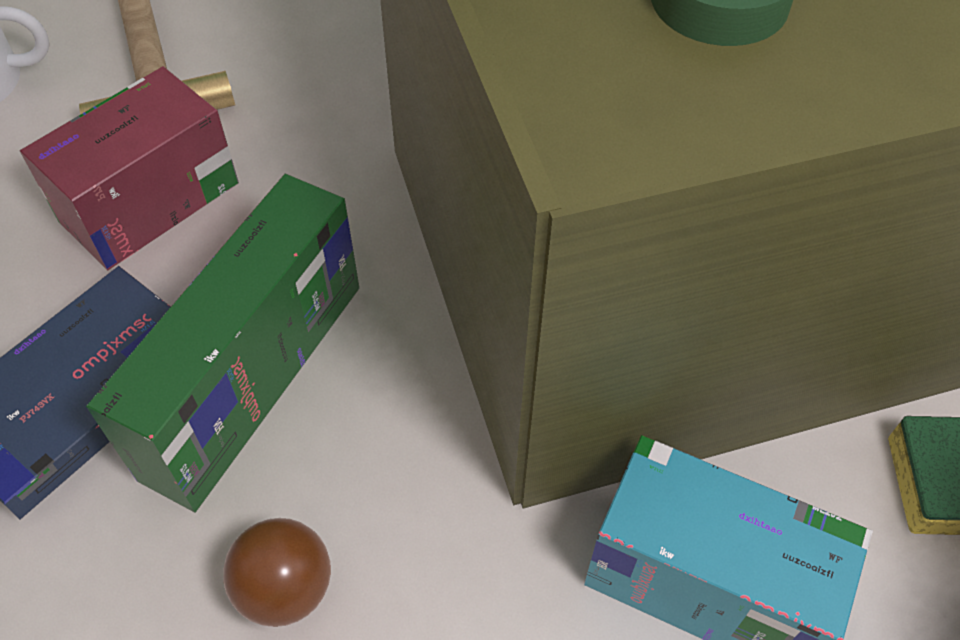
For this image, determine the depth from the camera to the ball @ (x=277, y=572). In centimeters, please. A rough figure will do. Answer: The depth of the ball @ (x=277, y=572) is 50 cm.
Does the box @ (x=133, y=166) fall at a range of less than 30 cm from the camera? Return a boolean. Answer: False
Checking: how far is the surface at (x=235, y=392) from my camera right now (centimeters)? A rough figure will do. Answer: In this image, the depth of the surface at (x=235, y=392) is roughly 56 cm.
